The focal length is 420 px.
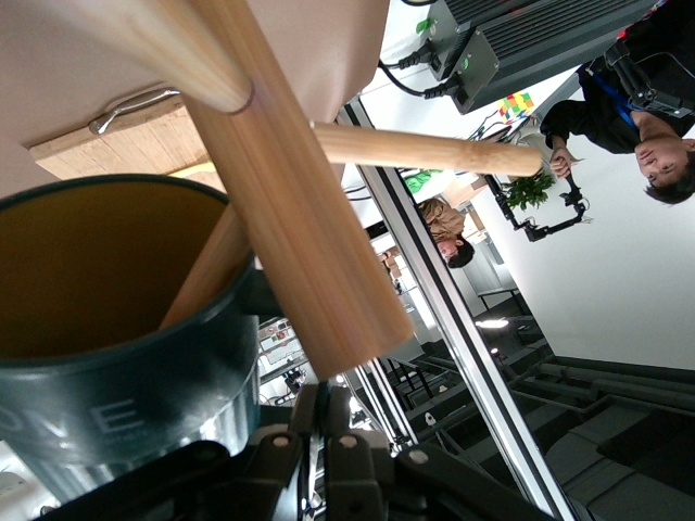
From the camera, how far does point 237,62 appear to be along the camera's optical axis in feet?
0.278

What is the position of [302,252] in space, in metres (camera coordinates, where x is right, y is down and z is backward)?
(-0.010, -0.003, -0.084)

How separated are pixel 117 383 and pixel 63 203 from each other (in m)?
0.078

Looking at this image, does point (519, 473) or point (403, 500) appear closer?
point (403, 500)

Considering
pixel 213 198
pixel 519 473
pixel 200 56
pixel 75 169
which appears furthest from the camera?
pixel 519 473

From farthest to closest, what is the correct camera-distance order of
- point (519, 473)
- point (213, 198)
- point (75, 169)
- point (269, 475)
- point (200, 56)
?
point (519, 473)
point (75, 169)
point (213, 198)
point (269, 475)
point (200, 56)

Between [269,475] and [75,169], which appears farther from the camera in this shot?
[75,169]

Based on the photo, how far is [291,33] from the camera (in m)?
0.425

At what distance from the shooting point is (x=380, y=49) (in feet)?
1.690

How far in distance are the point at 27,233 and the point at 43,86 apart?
29.7 centimetres

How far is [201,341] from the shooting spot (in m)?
0.099

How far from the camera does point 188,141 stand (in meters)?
0.496

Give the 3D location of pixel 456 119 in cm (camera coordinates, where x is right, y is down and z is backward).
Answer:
(25.4, -34.9, -100.8)

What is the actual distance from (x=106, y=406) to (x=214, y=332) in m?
0.027

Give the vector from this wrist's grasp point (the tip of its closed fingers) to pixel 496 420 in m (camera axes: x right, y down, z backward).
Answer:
(0.209, 0.150, -0.407)

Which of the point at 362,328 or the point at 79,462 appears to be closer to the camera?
the point at 362,328

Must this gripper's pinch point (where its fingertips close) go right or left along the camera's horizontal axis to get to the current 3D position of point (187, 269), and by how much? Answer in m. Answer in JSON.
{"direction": "left", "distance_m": 0.052}

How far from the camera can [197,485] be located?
10.2cm

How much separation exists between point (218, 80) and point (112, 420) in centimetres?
7.8

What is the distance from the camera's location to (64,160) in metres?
0.419

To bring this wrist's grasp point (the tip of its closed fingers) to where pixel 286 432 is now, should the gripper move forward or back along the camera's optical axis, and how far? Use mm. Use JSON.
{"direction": "back", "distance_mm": 43}

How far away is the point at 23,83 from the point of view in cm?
33.5

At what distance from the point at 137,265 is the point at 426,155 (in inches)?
4.53

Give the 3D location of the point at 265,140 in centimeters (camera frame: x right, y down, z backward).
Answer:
(-1.7, -2.6, -8.6)

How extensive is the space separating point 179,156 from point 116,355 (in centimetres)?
48.6

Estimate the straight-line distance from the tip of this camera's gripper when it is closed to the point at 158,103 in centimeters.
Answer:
39.3

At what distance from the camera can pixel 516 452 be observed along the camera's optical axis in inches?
22.34
